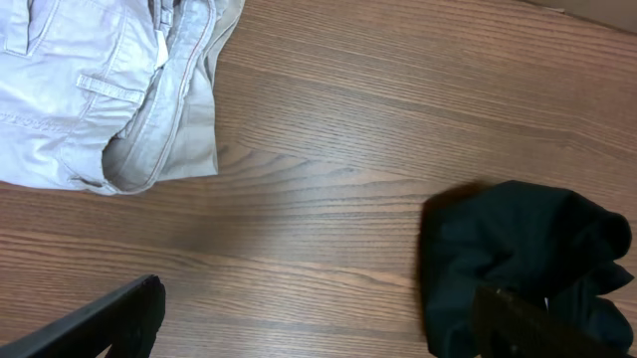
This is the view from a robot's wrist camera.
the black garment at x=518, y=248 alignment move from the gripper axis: 22.3 centimeters to the right; 15.6 centimeters down
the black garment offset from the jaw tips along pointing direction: 22.0 centimeters
